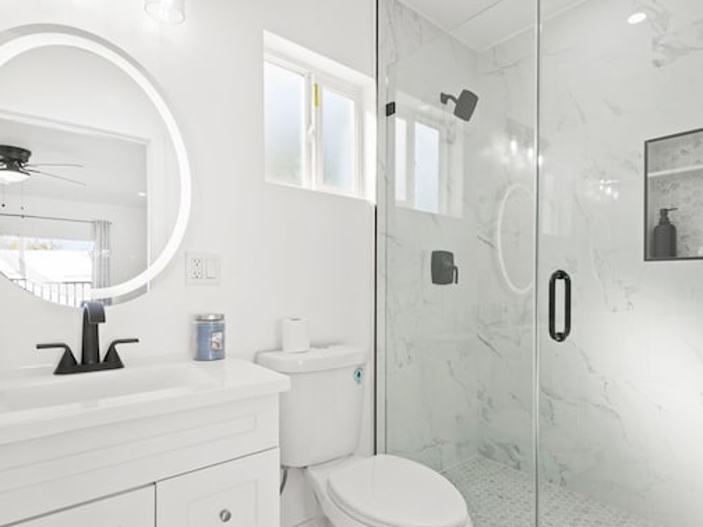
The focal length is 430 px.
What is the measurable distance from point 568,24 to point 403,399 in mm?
1606

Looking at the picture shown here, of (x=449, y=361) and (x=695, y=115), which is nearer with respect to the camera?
(x=695, y=115)

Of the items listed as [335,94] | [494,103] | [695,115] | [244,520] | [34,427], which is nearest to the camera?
[34,427]

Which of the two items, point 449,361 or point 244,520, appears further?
point 449,361

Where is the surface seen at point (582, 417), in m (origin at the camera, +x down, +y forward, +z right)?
(0.56, 1.48, 0.84)

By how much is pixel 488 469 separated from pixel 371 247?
1.05 meters

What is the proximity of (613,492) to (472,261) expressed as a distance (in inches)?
38.6

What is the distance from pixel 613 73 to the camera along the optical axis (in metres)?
1.47

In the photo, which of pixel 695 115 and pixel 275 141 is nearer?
pixel 695 115

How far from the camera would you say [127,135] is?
52.4 inches

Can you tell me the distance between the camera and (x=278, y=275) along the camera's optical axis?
160 cm

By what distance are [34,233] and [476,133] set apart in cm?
149

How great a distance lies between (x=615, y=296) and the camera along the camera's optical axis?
141 cm

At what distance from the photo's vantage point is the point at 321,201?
1.74 metres

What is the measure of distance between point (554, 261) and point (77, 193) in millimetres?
1517

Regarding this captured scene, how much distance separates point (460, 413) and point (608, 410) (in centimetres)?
56

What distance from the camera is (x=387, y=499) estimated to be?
3.93ft

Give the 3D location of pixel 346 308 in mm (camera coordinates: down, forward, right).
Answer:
(194, 1810, -16)

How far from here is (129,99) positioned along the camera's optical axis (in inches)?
52.3

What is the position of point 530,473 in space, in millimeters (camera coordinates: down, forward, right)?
(769, 1504, 659)

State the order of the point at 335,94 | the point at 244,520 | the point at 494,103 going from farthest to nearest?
the point at 335,94, the point at 494,103, the point at 244,520

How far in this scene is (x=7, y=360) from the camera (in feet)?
3.66

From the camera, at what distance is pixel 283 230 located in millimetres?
1618
